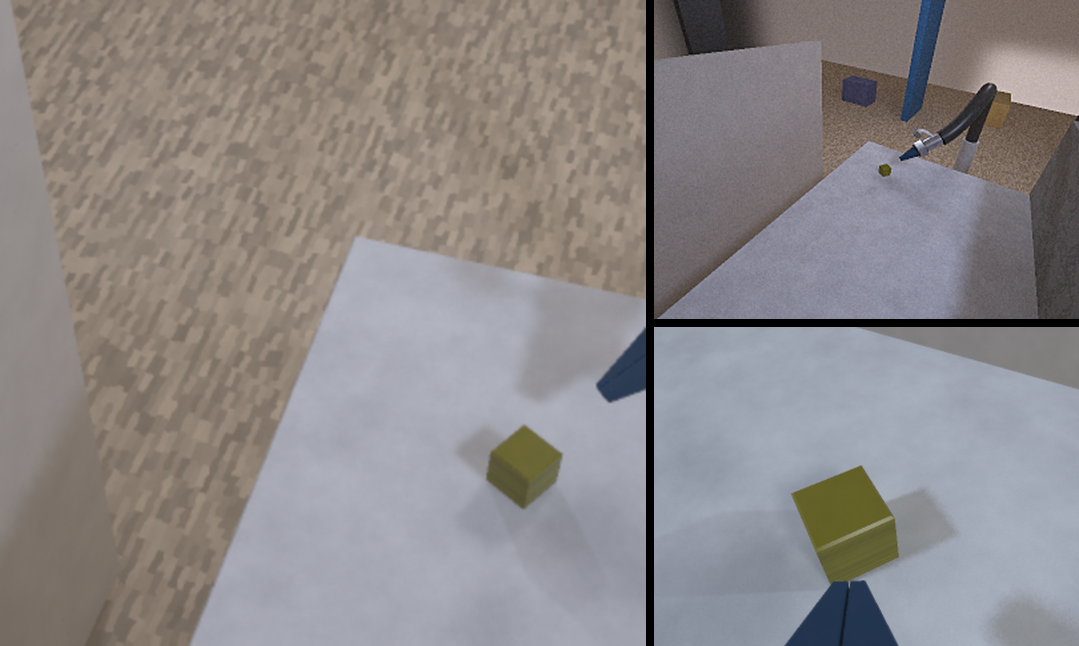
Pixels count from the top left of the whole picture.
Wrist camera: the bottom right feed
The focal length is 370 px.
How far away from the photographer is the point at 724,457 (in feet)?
0.87

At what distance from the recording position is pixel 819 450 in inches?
10.24

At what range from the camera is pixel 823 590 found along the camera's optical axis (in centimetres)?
19.2

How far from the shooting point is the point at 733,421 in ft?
0.96

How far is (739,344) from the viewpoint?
36.7 centimetres

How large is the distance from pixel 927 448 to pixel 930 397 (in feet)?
0.18

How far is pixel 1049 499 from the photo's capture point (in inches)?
8.30

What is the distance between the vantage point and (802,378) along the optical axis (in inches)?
12.54

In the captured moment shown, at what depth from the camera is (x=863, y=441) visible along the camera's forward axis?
261 mm

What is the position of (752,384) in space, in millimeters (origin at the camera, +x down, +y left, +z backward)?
(-83, 94, -321)

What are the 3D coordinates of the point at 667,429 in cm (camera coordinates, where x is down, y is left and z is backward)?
(-4.3, 15.0, -29.5)

